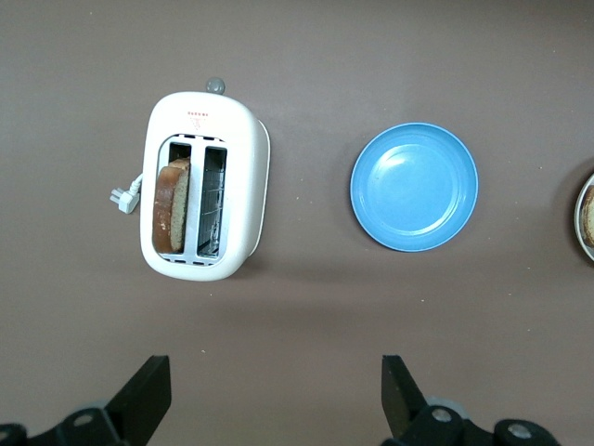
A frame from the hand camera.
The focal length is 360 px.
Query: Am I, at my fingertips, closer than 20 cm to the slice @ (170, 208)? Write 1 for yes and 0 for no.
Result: 0
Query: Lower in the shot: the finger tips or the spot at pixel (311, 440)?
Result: the spot at pixel (311, 440)
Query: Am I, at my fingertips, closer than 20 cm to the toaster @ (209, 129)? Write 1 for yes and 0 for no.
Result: 0
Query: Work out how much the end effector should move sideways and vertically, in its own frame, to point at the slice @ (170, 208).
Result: left 12.5 cm, then up 6.3 cm
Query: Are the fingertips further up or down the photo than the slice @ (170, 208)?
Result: down
